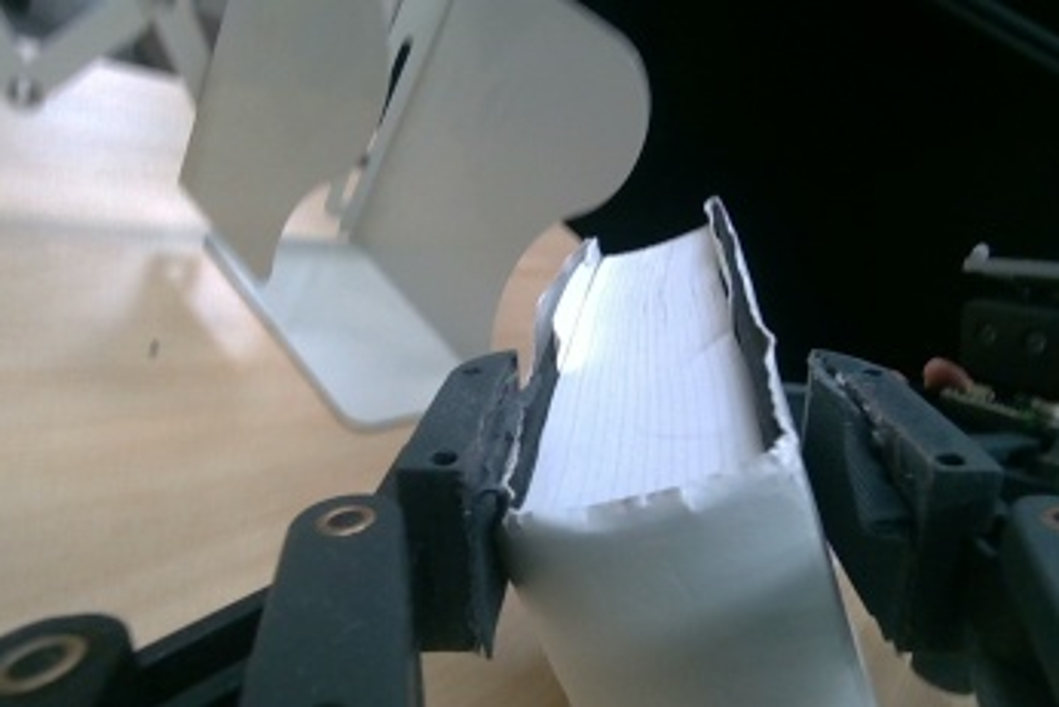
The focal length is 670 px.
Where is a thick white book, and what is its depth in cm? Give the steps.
Position in the image: (668, 558)
Opposite edges: (505, 546), (799, 463)
Span in pixels = sqrt((799 - 505)**2 + (546 - 463)**2) = 305 px
Real span ~ 3.6 cm
Distance from the camera = focal length * real span / span in pixels = 670 * 3.6 / 305 = 7.9 cm
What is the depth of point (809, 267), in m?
1.151
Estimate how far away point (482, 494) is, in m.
0.078
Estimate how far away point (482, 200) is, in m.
0.323
